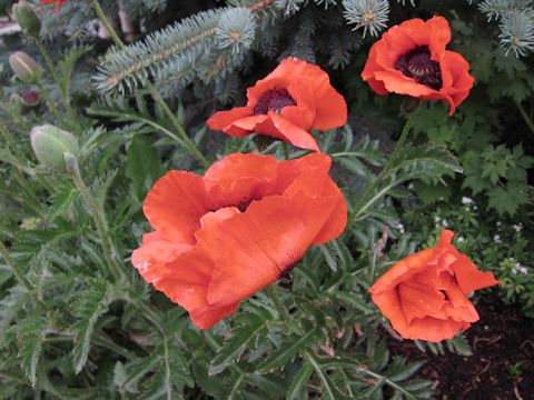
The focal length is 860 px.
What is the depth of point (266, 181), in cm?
45.8
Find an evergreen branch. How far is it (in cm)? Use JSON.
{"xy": [157, 52], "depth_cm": 64.7}
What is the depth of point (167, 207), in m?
0.467
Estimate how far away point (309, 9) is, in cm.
79.9
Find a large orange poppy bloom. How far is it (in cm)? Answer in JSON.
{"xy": [236, 229], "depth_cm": 42.6}
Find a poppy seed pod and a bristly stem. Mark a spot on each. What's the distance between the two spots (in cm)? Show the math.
Poppy seed pod: at (52, 147), depth: about 53.2 cm
Bristly stem: at (98, 221), depth: about 57.9 cm
Offset across the image: about 5.1 cm
Depth offset = 57.9 - 53.2 = 4.7 cm
Straight-line distance = sqrt(offset across the image^2 + depth offset^2) = sqrt(5.1^2 + 4.7^2) = 6.9 cm
